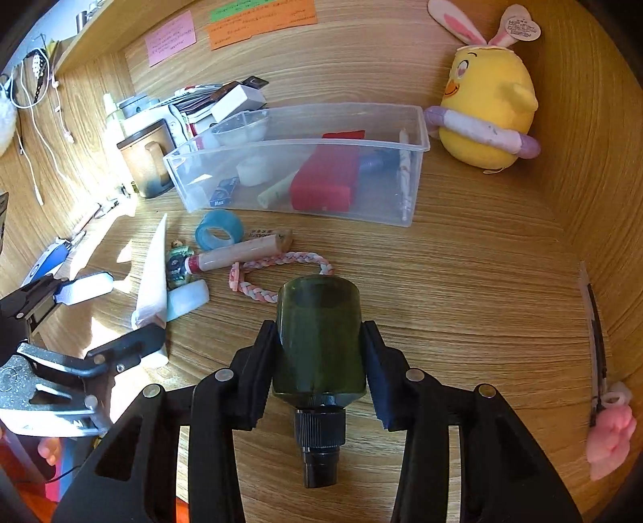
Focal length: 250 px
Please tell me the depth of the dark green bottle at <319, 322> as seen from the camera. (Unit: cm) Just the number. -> 9.9
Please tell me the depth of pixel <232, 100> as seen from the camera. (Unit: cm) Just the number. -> 32.3
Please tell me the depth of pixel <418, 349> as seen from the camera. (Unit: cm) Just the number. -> 12.8
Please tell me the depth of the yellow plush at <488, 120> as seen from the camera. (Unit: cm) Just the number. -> 18.2
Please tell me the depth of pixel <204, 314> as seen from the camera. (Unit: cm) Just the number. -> 16.5
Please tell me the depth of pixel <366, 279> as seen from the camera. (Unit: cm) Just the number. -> 16.8
